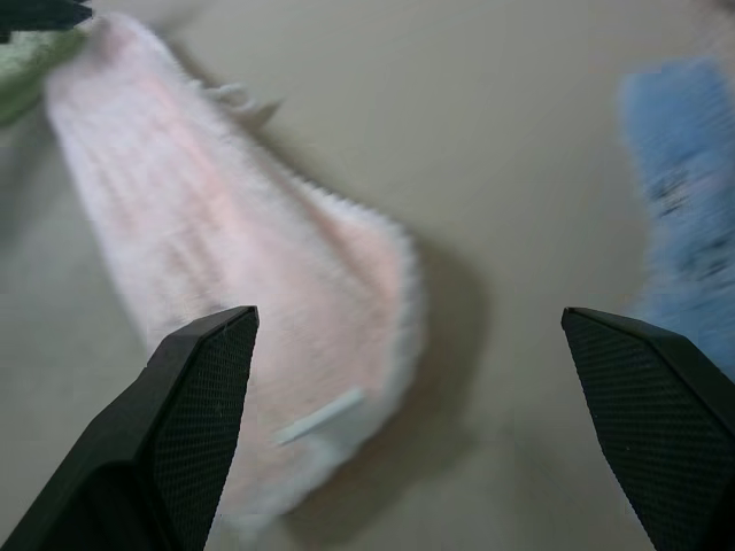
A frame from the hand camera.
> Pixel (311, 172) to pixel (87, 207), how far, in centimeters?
14.4
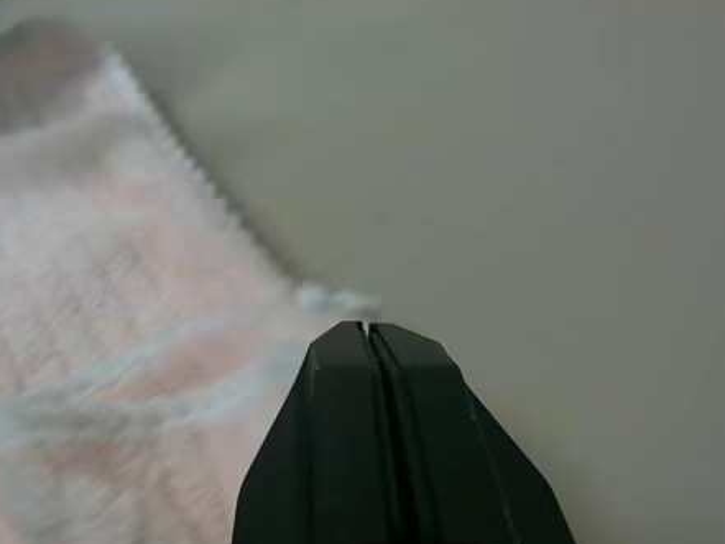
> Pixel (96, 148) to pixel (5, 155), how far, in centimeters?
3.6
